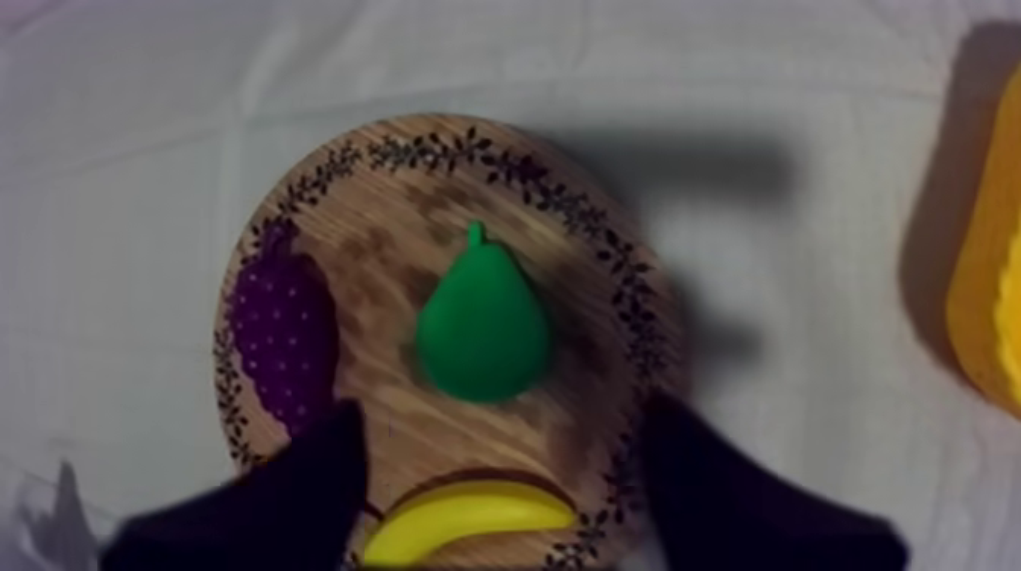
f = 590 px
[request] What's the grasp width for the pear at <483, 342>, in inches? Number only.
[reply] 2.5
[request] For this image, determine the depth of the pear at <483, 342>. Measure in inches. Number only.
[reply] 10.7
[request] What is the depth value of the round wooden board, in inches? Number only.
[reply] 13.1
